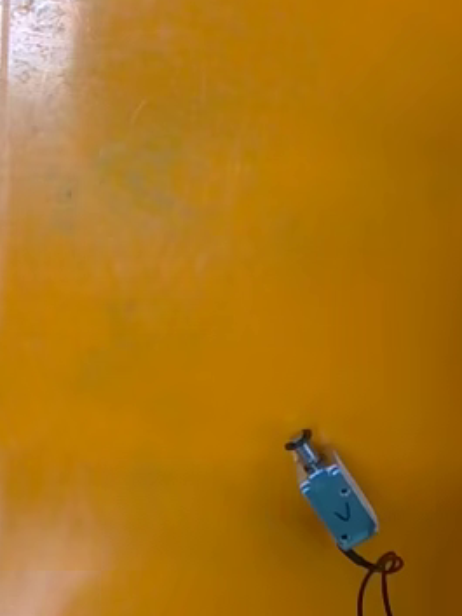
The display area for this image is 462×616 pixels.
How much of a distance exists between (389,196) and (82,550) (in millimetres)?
111

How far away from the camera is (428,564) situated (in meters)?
0.169

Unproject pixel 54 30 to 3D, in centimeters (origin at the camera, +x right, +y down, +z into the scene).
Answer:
(-3.5, -5.6, 14.2)

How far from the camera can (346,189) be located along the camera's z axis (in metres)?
0.149

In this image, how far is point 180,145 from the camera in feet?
0.482

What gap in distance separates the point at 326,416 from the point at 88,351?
5.7cm

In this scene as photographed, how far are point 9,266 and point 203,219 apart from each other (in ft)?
0.142

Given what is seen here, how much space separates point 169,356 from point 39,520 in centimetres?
5.2

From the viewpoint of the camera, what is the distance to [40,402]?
159 millimetres

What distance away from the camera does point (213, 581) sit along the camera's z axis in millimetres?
170

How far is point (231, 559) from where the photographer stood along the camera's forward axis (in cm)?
16.8

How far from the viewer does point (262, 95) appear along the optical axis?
0.474 feet

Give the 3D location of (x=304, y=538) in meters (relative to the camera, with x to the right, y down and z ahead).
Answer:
(0.018, 0.057, 0.167)

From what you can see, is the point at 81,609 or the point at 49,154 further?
the point at 81,609

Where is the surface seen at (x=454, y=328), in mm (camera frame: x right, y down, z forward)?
(52, 5, 155)

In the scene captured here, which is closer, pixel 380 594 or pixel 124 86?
pixel 124 86

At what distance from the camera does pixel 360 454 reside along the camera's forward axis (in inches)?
6.38

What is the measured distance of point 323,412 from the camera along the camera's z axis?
6.29 inches

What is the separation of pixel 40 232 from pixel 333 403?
76 mm

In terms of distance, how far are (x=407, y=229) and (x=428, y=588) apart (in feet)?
0.303

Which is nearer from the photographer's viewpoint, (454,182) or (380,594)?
(454,182)
